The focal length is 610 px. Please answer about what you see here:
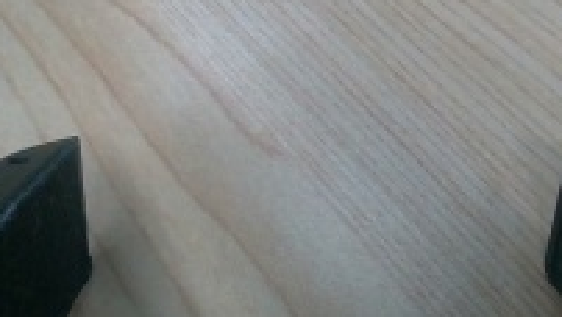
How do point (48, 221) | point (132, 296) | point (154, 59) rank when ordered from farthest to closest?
1. point (154, 59)
2. point (132, 296)
3. point (48, 221)

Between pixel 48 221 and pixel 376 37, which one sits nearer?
pixel 48 221

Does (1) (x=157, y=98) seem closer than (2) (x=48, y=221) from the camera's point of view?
No

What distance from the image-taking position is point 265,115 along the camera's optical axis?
0.116 metres

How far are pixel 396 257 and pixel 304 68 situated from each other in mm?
42

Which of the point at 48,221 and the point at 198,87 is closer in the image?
the point at 48,221

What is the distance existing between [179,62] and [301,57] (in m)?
0.025

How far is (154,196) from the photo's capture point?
108 mm

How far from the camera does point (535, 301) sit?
10.1cm

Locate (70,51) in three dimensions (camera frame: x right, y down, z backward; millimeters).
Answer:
(-43, -22, -122)

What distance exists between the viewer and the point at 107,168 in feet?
0.361

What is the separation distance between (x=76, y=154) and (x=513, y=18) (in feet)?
0.308

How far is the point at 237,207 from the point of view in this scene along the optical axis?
107mm

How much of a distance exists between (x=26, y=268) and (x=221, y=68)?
0.062 meters

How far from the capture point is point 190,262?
0.102 m

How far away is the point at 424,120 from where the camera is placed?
11.6cm

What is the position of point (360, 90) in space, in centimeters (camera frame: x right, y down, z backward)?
(1.5, -1.3, -11.9)

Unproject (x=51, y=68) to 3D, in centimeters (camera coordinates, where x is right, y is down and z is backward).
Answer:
(-4.6, -1.8, -12.0)

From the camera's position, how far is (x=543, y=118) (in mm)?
117

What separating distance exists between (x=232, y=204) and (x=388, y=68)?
42 mm

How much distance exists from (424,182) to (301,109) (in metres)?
0.027

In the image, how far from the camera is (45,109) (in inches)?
4.53

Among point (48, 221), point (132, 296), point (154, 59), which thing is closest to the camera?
point (48, 221)
